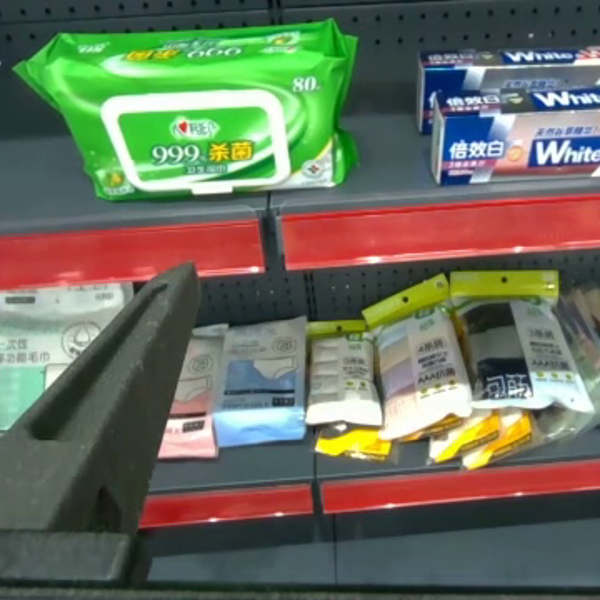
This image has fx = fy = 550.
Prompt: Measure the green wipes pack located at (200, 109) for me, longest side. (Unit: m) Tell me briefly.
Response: A ruler laid along the green wipes pack located at (200, 109) would read about 0.182 m.

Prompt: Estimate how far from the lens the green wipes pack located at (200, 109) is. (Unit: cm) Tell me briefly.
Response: The camera is separated from the green wipes pack located at (200, 109) by 35.2 cm.

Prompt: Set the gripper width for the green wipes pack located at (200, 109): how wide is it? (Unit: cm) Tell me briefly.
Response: In reality, the green wipes pack located at (200, 109) is 11.0 cm wide.

